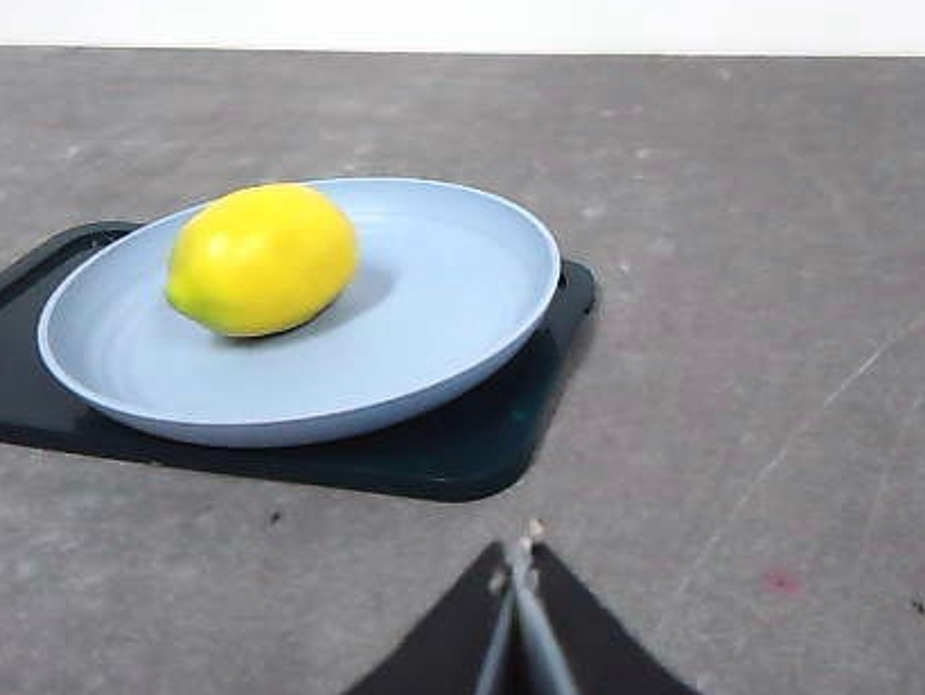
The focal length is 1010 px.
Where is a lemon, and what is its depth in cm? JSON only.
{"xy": [265, 256], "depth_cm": 37.8}
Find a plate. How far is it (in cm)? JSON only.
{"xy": [445, 296], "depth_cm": 42.4}
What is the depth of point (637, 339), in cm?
41.4
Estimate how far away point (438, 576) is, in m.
0.305
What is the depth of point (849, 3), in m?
0.701
